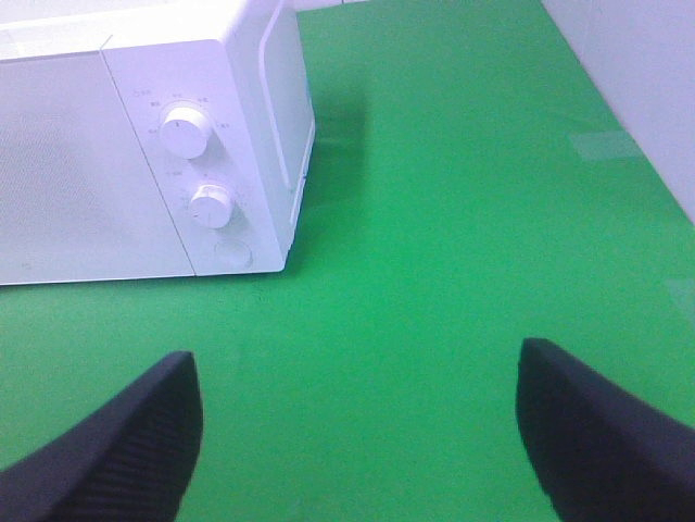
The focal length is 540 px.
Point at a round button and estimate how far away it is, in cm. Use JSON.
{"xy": [187, 129], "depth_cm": 42.0}
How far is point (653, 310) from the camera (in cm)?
49.7
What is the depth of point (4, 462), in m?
0.069
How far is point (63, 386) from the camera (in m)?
0.471
